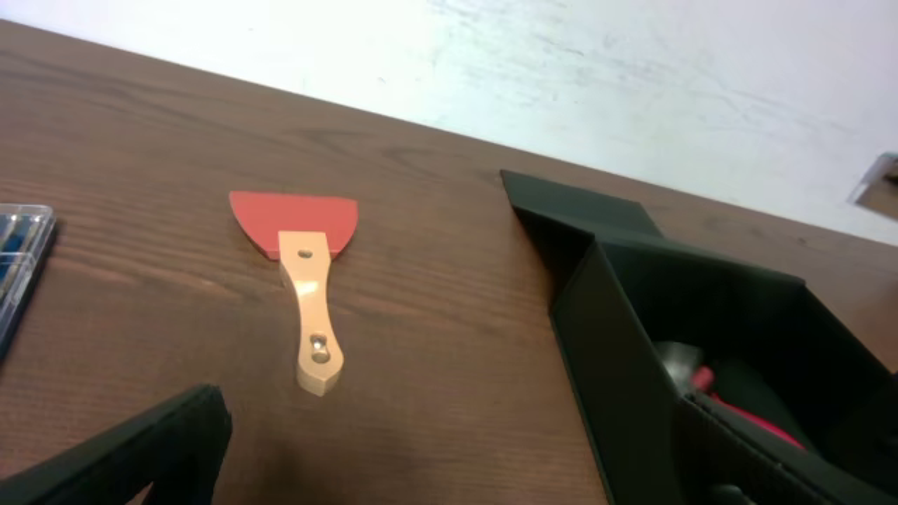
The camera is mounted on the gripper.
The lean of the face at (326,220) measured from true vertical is 88 degrees.
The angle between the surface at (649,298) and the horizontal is 85 degrees.
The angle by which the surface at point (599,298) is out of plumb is 2 degrees.
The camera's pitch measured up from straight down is 53 degrees.
